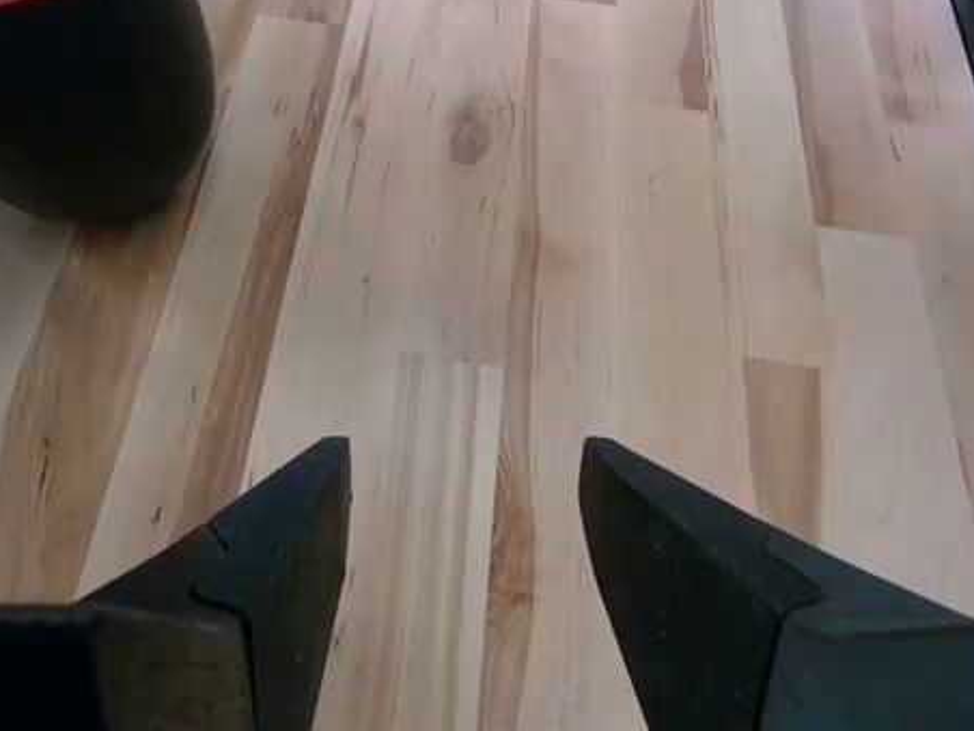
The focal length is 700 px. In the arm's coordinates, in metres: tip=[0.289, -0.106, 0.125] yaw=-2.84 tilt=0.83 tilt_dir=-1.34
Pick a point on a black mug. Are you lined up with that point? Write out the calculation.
Black mug: pixel (42, 50)
Going straight down, the gripper lands at: (414, 598)
Error right in the image: about -0.114 m
Error up in the image: about 0.134 m
Image right, in the arm's axes = (cos(yaw), sin(yaw)) = (cos(-2.84), sin(-2.84)) = (-0.955, -0.297)
Image up, in the arm's axes = (-sin(yaw), cos(yaw)) = (0.297, -0.955)
Move = error right * image right + error up * image up = -0.114 * (-0.955, -0.297) + 0.134 * (0.297, -0.955) = (0.149, -0.094) m
Goal = tip + move = (0.289, -0.106) + (0.149, -0.094) = (0.438, -0.200) m
Distance to move = sqrt(0.149^2 + (-0.094)^2) = 0.176 m
Lined up (within 0.02 m)? 0.176 >= 0.02, so no
